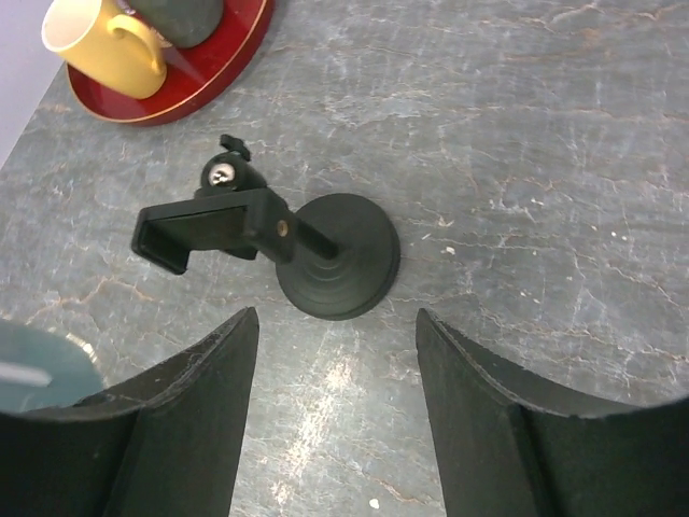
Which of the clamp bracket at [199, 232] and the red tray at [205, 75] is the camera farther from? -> From the camera's viewpoint, the farther of the clamp bracket at [199, 232] and the red tray at [205, 75] is the red tray.
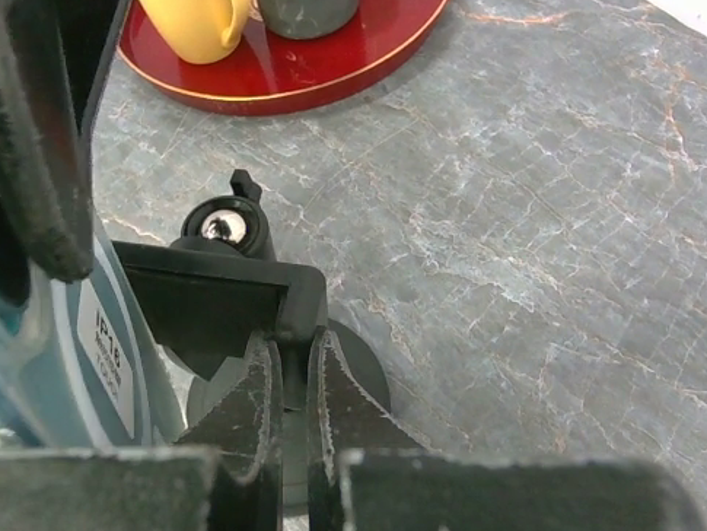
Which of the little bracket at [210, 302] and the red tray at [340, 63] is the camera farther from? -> From the camera's viewpoint, the farther of the little bracket at [210, 302] and the red tray at [340, 63] is the red tray.
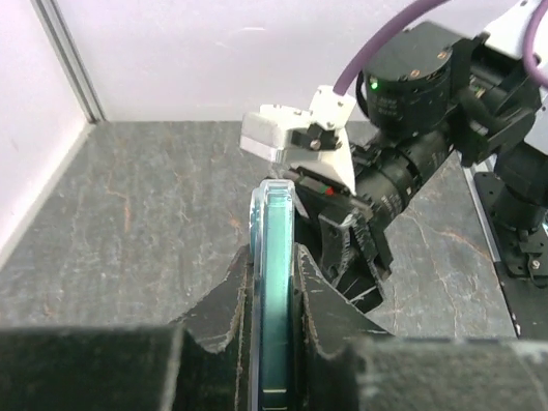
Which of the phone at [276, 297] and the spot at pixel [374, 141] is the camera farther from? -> From the camera's viewpoint, the farther of the phone at [276, 297] and the spot at pixel [374, 141] is the spot at pixel [374, 141].
